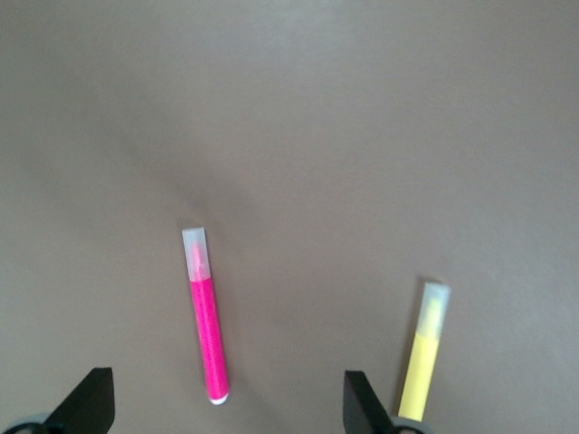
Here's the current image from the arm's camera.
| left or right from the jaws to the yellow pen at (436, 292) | Right |
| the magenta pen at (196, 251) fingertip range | 12.4 centimetres |
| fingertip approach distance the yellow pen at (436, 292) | 9.6 centimetres |
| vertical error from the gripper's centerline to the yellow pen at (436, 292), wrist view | 1.2 centimetres up |
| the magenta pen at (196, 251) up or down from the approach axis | Up |
